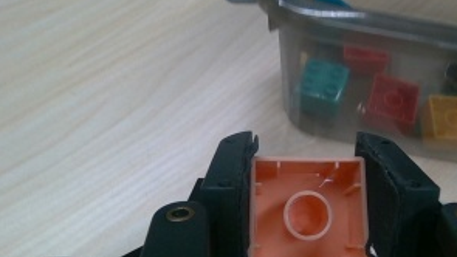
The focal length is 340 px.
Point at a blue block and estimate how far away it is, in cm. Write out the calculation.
Position in the image: (324, 78)
Edges: (301, 82), (343, 94)
Size in pixels = √((343 - 301)² + (94 - 82)²) = 44 px
True size ≈ 2.3 cm
Distance = focal length · true size / size in pixels = 340 · 2.3 / 44 = 17.8 cm
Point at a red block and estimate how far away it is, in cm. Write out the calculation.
Position in the image: (391, 109)
Edges: (369, 99), (416, 110)
Size in pixels = √((416 - 369)² + (110 - 99)²) = 48 px
True size ≈ 2.5 cm
Distance = focal length · true size / size in pixels = 340 · 2.5 / 48 = 17.7 cm
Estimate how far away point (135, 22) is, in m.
0.28
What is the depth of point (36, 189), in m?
0.22
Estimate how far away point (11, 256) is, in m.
0.20
